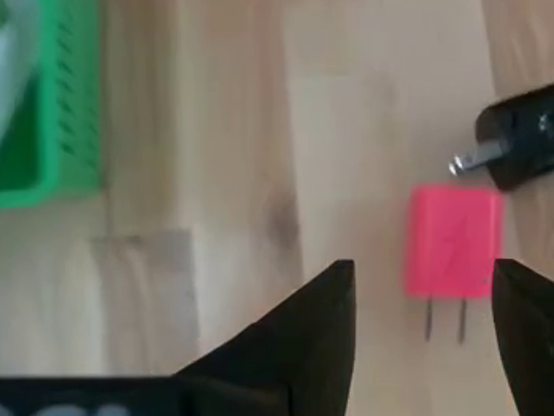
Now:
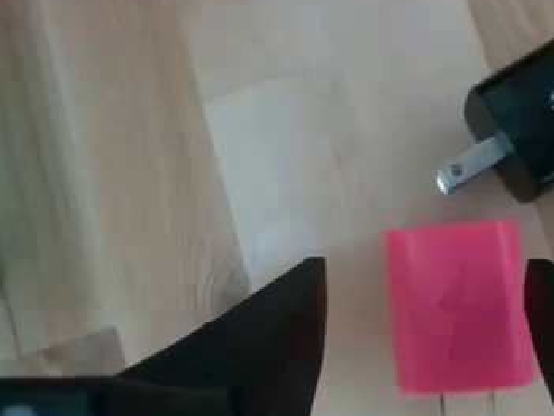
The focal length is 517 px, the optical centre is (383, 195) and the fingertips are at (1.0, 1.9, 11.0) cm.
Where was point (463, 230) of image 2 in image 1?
[468, 195]
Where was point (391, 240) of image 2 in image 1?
[415, 192]
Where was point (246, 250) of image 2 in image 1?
[300, 187]
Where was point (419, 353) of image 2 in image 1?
[424, 268]
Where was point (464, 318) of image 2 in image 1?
[459, 249]
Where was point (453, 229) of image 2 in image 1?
[461, 193]
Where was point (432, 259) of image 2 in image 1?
[443, 209]
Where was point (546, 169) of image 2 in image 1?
[526, 170]
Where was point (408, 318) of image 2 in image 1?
[423, 243]
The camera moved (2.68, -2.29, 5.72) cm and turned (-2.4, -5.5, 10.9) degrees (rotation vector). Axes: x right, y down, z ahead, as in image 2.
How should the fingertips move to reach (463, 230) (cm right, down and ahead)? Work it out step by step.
In image 1: (468, 195)
Lens distortion: small
Without the rotation = (468, 195) rotated by (2.4, 5.5, -10.9) degrees = (516, 152)
Disparity in y = 152 − 230 = -78 px
Pixels from centre = 152 − 195 = -43 px
Depth = (focal length × move down − pixels from centre × move ahead) / disparity = (517 × (-2.29) − (-43) × 5.72) / (-78) = (-1183.93 − (-245.96)) / (-78) = -937.97 / (-78) = 12.0 cm
Right of the camera = (x − centre x) × depth / focal length = (463 − 383) × 12.0 / 517 = 1.9 cm
Down from the camera = (y − centre y) × depth / focal length = (230 − 195) × 12.0 / 517 = 0.8 cm
From the fingertips = (right, down, depth) − fingertips = (1.9, 0.8, 12.0) − (1.0, 1.9, 11.0) = (0.9, -1.1, 1.0) cm
Would closing now pinch that exact spot? maybe
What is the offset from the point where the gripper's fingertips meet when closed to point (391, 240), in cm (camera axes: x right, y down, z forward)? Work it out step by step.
In image 1: (415, 192)
Lens distortion: small
Without the rotation = (415, 192) rotated by (2.4, 5.5, -10.9) degrees = (462, 159)
Disparity in y = 159 − 240 = -81 px
Pixels from centre = 159 − 195 = -36 px
Depth = (focal length × move down − pixels from centre × move ahead) / disparity = (517 × (-2.29) − (-36) × 5.72) / (-81) = (-1183.93 − (-205.92)) / (-81) = -978.01 / (-81) = 12.1 cm
Right of the camera = (x − centre x) × depth / focal length = (391 − 383) × 12.1 / 517 = 0.2 cm
Down from the camera = (y − centre y) × depth / focal length = (240 − 195) × 12.1 / 517 = 1.1 cm
From the fingertips = (right, down, depth) − fingertips = (0.2, 1.1, 12.1) − (1.0, 1.9, 11.0) = (-0.8, -0.8, 1.1) cm
Would closing now pinch that exact spot? maybe
